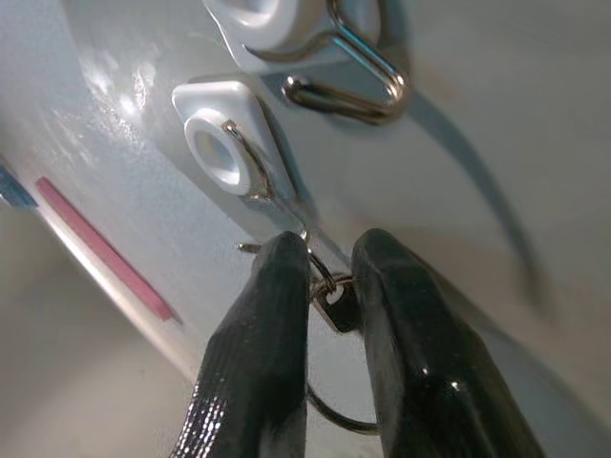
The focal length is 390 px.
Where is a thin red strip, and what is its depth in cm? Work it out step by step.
Position in the image: (106, 250)
Endpoints: (38, 181), (169, 318)
Size in pixels = √((169 - 38)² + (318 - 181)²) = 190 px
True size ≈ 28.0 cm
Distance from the camera = focal length × true size / size in pixels = 390 × 28.0 / 190 = 57.5 cm
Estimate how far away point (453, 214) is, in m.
0.085
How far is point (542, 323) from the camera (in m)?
0.087
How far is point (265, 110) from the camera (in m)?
0.108
